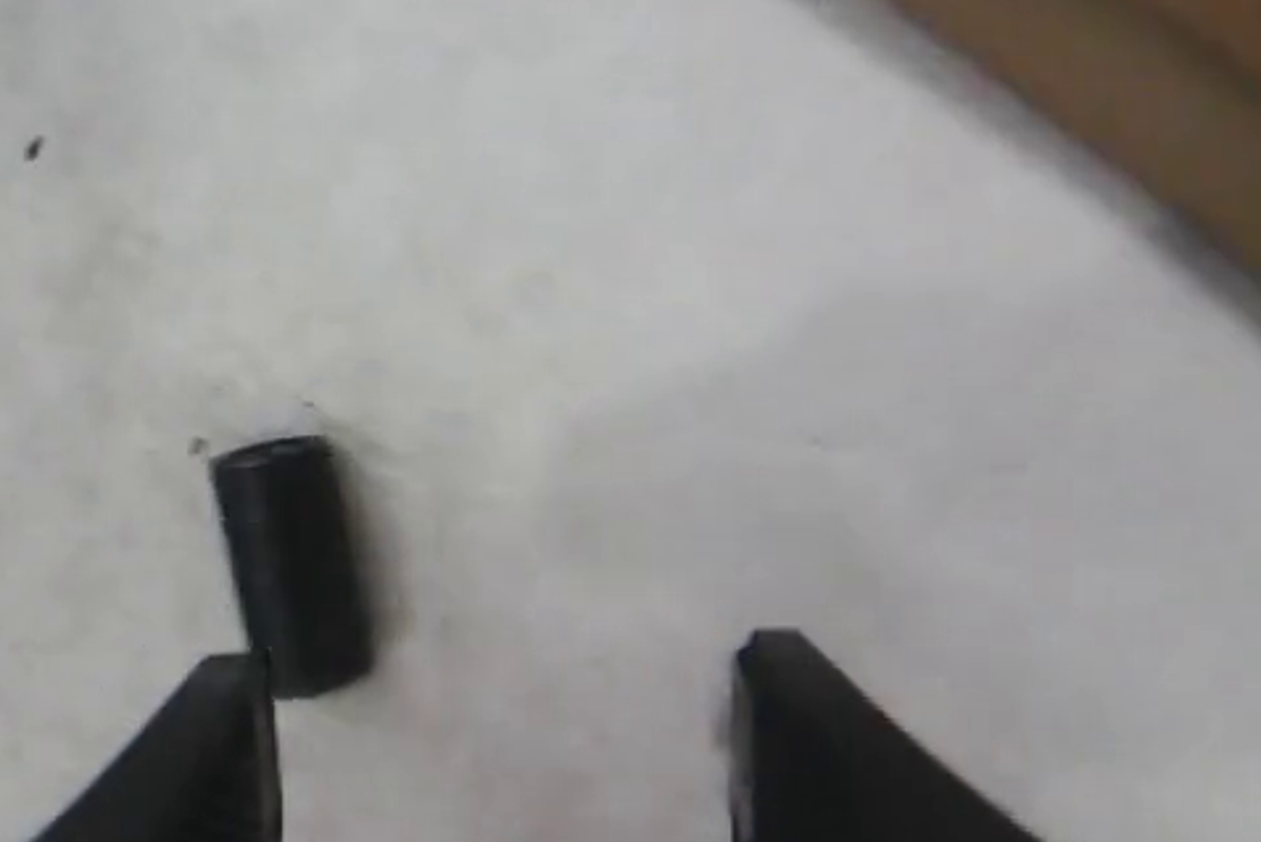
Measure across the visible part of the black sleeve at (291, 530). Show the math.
Actual size ~ 3.6 cm
Edge pixels: (272, 442), (327, 692)
Size in the image = sqrt((327 - 272)**2 + (692 - 442)**2) = 256 px
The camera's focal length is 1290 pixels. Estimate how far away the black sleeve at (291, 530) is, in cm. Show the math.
Depth = focal length * actual size / size in the image = 1290 * 3.6 / 256 = 18.1 cm
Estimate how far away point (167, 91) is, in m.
0.196
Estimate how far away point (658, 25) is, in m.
0.189
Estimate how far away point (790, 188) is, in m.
0.188
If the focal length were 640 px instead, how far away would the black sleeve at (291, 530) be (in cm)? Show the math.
Depth = focal length * actual size / size in the image = 640 * 3.6 / 256 = 9.0 cm
